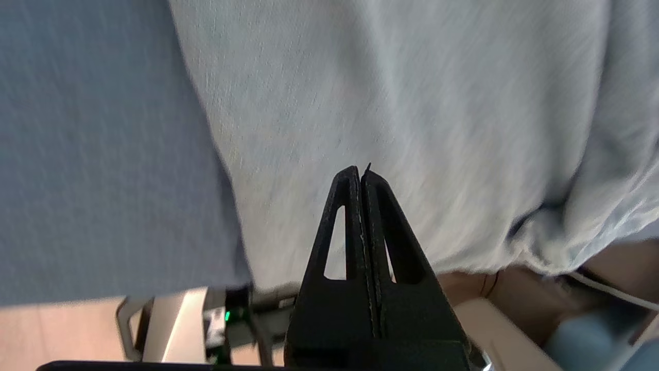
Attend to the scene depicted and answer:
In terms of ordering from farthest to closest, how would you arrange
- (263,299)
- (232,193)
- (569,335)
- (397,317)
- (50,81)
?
(569,335) → (263,299) → (232,193) → (50,81) → (397,317)

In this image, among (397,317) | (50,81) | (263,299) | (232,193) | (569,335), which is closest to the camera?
(397,317)

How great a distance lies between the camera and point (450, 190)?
22.9cm

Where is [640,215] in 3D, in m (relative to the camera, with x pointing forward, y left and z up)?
(0.371, -0.350, -0.028)

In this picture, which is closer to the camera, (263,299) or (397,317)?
(397,317)

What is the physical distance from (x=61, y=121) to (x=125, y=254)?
0.243ft

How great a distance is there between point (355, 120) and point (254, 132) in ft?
0.166

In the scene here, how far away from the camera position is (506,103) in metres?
0.204

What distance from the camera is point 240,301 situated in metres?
0.770

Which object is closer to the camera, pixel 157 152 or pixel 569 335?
pixel 157 152

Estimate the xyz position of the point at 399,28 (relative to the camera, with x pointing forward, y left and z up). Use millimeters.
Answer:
(153, -32, 74)

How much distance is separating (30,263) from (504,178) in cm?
28.4

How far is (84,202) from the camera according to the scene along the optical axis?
14.1cm

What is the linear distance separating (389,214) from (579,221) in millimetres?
242

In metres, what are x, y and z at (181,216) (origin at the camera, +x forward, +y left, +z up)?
(0.162, 0.073, -0.013)

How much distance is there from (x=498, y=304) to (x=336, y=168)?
1389 millimetres

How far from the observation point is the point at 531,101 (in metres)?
0.206

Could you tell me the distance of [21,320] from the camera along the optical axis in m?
0.759

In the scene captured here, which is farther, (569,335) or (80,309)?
(569,335)

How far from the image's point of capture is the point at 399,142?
0.184m

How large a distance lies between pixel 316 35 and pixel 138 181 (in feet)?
0.322

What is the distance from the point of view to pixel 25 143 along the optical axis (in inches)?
4.77

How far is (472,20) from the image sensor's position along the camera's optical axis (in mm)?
167
